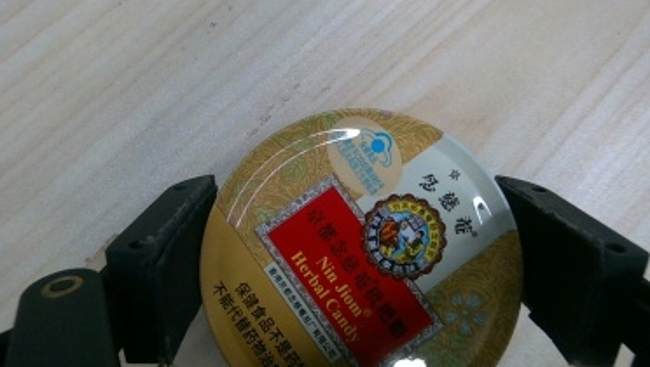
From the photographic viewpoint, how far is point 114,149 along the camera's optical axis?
111mm

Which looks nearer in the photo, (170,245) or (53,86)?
(170,245)

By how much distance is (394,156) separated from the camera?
7.5cm

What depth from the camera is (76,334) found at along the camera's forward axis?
0.171 ft

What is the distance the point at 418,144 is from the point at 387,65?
0.047m

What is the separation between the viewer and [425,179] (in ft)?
0.243

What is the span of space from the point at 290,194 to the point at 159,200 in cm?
3.0

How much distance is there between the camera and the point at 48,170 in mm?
110

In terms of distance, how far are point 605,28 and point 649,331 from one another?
0.094 meters

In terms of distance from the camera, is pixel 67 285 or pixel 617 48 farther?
pixel 617 48

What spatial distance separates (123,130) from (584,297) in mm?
120

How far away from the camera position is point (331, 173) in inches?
2.90

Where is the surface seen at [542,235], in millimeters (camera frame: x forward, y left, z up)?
(78, -44, -11)

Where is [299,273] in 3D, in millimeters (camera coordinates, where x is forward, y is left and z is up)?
(85, 6, -20)

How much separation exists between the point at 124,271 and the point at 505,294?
0.228 ft

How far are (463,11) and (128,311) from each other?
118 mm

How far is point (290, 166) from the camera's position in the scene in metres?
0.074

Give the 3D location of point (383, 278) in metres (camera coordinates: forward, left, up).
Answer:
(0.072, -0.011, -0.018)

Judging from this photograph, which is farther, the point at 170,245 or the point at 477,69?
the point at 477,69

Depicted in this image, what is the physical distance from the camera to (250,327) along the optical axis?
7.2cm

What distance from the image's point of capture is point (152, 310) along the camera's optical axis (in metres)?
0.066
